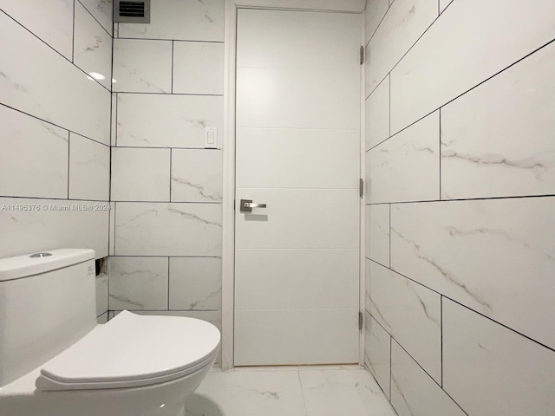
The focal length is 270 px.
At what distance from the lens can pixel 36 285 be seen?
2.82ft

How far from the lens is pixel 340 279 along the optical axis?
60.2 inches

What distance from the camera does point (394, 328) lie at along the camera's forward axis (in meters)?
1.16

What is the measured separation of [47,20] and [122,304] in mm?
1322

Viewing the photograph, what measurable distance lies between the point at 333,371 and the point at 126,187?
149cm

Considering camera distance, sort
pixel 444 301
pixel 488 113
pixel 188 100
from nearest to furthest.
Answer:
1. pixel 488 113
2. pixel 444 301
3. pixel 188 100

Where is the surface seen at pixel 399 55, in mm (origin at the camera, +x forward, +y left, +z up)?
(1119, -496, 620)

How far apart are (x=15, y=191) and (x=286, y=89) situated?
1.26 meters

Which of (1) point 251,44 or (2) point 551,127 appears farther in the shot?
(1) point 251,44

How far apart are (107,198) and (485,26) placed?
1.66 metres

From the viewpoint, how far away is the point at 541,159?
529 millimetres

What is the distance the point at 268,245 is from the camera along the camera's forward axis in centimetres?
151

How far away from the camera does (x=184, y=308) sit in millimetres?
1501

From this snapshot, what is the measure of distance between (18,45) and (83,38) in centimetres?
39

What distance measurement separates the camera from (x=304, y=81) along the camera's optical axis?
152 cm

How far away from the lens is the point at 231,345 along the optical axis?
1488mm

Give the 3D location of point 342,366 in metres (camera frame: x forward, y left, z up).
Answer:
(1.52, -0.36, -0.88)

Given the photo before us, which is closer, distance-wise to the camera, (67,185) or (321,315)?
(67,185)

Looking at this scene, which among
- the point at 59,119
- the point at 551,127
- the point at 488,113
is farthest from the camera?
the point at 59,119

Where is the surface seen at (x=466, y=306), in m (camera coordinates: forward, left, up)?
(0.73, -0.50, -0.26)

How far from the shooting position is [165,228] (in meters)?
1.49

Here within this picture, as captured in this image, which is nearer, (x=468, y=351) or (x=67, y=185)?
(x=468, y=351)

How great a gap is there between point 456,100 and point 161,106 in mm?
1362
